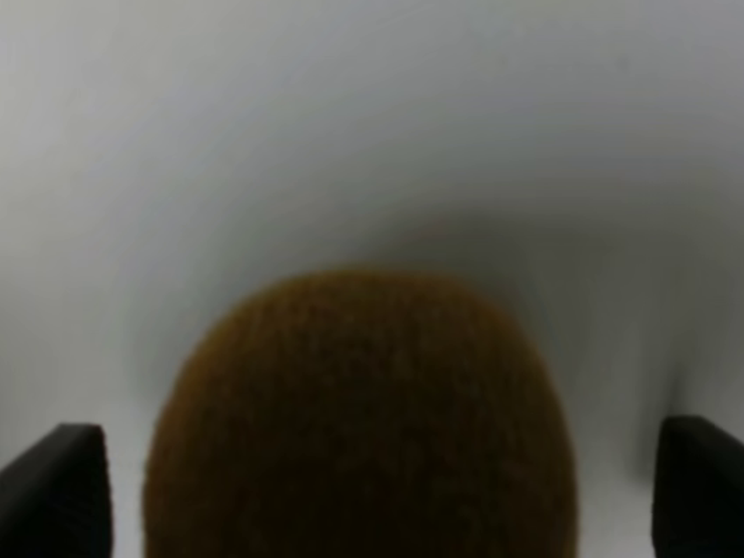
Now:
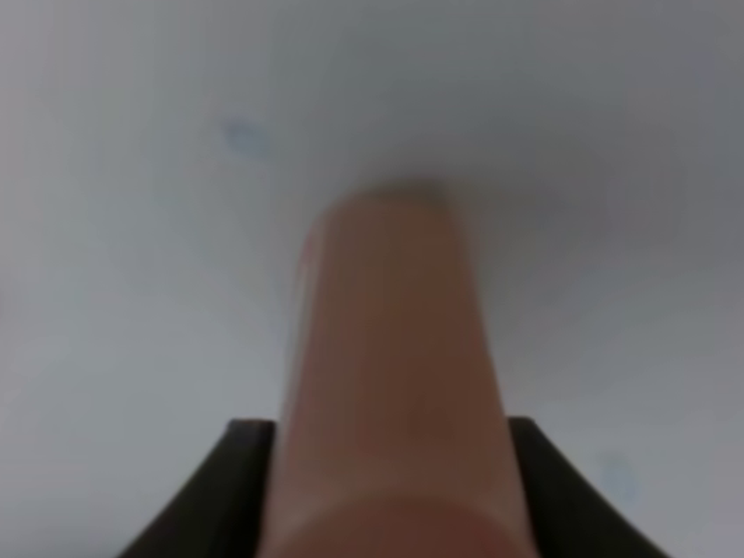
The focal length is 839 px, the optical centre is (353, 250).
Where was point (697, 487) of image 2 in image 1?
[678, 29]
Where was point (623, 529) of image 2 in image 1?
on the gripper
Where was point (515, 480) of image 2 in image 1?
on the gripper
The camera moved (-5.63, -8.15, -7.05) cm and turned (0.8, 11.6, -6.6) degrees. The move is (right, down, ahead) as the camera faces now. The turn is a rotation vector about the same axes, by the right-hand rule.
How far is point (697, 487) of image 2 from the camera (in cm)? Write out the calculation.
In image 1: (678, 29)
Lens distortion: small
Corrected for the turn = (678, 29) rotated by (-0.8, -11.6, 6.6) degrees = (515, 81)
Shift in y = 81 − 487 = -406 px
Pixels from centre = 81 − 250 = -169 px
Depth = (focal length × move down − pixels from centre × move ahead) / shift = (839 × (-8.15) − (-169) × (-7.05)) / (-406) = (-6837.85 − 1191.45) / (-406) = -8029.3 / (-406) = 19.8 cm
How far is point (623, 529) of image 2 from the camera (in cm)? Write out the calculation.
In image 1: it moves with the camera, so can't triangulate
Estimated depth ≈ 8.8 cm
